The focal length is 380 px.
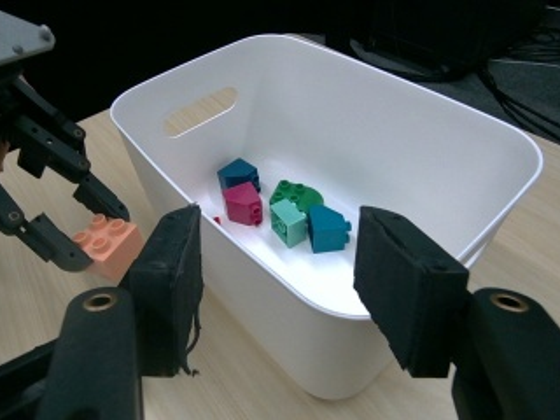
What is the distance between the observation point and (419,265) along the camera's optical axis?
75 millimetres

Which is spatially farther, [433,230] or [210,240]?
[433,230]

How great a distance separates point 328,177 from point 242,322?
0.18 m

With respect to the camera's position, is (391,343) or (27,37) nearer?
(391,343)

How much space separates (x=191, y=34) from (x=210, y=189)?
0.78 metres

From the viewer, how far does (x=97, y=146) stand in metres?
0.49

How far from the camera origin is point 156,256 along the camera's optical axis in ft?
0.24

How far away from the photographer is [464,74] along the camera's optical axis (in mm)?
1734

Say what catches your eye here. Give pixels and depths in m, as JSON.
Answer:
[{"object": "brick", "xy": [107, 242], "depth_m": 0.213}, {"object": "bin", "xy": [436, 97], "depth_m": 0.272}]

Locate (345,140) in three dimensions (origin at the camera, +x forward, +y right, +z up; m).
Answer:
(0.359, 0.060, 0.064)

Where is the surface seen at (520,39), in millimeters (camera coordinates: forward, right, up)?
(1908, 1140, 814)

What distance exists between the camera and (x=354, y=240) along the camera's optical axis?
14.40 inches

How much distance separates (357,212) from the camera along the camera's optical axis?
384mm

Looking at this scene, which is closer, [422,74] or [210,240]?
[210,240]

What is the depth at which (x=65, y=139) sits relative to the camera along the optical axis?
0.23 metres

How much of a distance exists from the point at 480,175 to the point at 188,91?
240mm

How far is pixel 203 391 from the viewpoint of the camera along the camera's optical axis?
281 millimetres

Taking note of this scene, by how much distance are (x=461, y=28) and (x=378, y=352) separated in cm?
173.8
